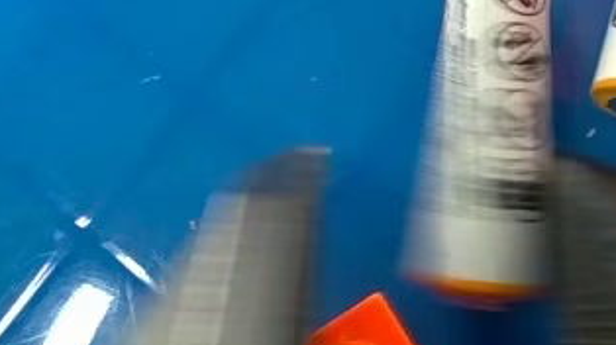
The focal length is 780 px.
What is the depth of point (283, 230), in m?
0.074
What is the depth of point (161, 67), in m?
0.131
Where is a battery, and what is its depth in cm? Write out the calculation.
Position in the image: (485, 134)
Endpoints: (431, 106), (550, 115)
Apparent size = √((550 - 431)² + (115 - 106)²) = 119 px
True size ≈ 1.6 cm
Distance = focal length · true size / apparent size = 780 · 1.6 / 119 = 10.5 cm
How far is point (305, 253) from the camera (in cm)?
7.2
